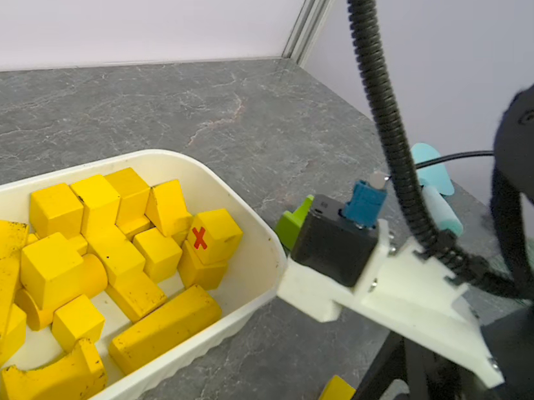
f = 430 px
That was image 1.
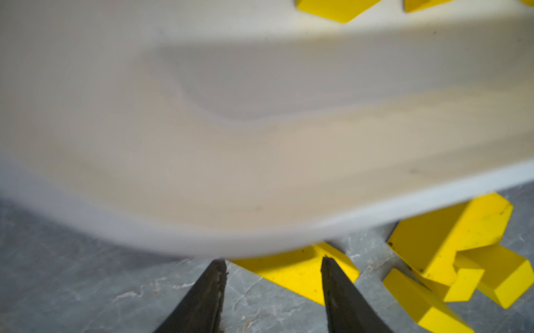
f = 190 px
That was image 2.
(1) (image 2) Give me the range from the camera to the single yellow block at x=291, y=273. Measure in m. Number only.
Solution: 0.111
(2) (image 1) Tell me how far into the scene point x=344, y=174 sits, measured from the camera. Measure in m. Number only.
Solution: 0.622
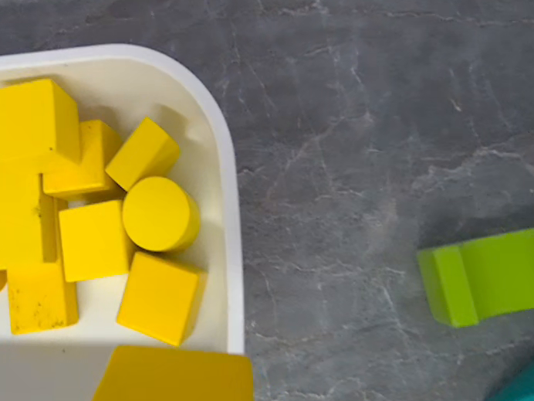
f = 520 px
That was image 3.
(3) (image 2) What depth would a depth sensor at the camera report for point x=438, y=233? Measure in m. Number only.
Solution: 0.109
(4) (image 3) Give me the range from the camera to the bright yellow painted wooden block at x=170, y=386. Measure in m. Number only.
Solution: 0.098
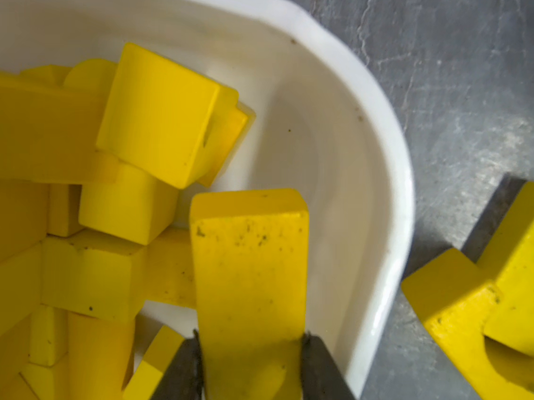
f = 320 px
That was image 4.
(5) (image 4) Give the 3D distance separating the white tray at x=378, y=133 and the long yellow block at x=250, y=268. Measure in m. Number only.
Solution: 0.042
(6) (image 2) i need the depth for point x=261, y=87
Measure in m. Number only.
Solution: 0.087
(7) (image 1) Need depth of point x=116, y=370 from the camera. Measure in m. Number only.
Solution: 0.287
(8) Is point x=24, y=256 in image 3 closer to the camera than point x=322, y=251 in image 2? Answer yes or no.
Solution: No
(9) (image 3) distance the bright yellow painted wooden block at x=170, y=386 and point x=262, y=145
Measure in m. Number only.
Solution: 0.170
